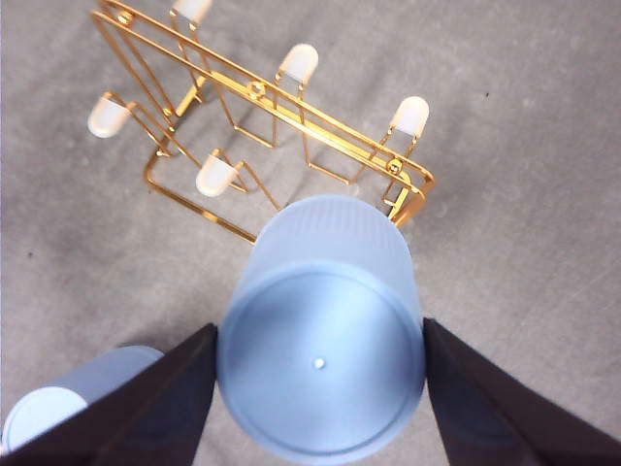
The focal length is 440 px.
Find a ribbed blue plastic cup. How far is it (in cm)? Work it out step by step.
Location: (322, 349)
Endpoints: (220, 330), (420, 330)
Span in the image = 420 - 220 = 200 px
True span: about 5.3 cm
Distance = focal length * true span / span in the image = 440 * 5.3 / 200 = 11.7 cm
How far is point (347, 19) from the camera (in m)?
0.443
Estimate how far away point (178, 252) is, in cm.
40.6
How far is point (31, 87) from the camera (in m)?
0.430
